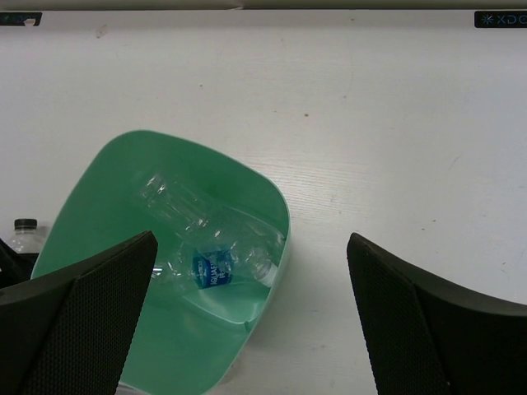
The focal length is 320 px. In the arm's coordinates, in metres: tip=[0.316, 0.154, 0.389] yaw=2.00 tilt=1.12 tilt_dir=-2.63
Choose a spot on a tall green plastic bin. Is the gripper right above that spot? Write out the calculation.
Tall green plastic bin: pixel (191, 336)
Where the gripper would land: (297, 266)
Offset right in the picture ≈ -0.125 m
Offset up in the picture ≈ -0.091 m
Picture right, in the arm's axes = (cos(yaw), sin(yaw)) = (cos(2.00), sin(2.00)) = (-0.416, 0.909)
Picture up, in the arm's axes = (-sin(yaw), cos(yaw)) = (-0.909, -0.416)
Move = offset right · picture right + offset up · picture up = -0.125 · (-0.416, 0.909) + (-0.091) · (-0.909, -0.416) = (0.135, -0.076) m
New position = tip + move = (0.316, 0.154) + (0.135, -0.076) = (0.451, 0.078) m
Distance to move = √(0.135² + (-0.076)²) = 0.155 m
Lined up (within 0.02 m)? 0.155 ≥ 0.02, so no
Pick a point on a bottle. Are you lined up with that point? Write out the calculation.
Bottle: pixel (224, 238)
Where the gripper would land: (297, 266)
Offset right in the picture ≈ -0.086 m
Offset up in the picture ≈ 0.032 m
Picture right, in the arm's axes = (cos(yaw), sin(yaw)) = (cos(2.00), sin(2.00)) = (-0.416, 0.909)
Picture up, in the arm's axes = (-sin(yaw), cos(yaw)) = (-0.909, -0.416)
Move = offset right · picture right + offset up · picture up = -0.086 · (-0.416, 0.909) + 0.032 · (-0.909, -0.416) = (0.007, -0.091) m
New position = tip + move = (0.316, 0.154) + (0.007, -0.091) = (0.323, 0.063) m
Distance to move = √(0.007² + (-0.091)²) = 0.091 m
Lined up (within 0.02 m)? 0.091 ≥ 0.02, so no
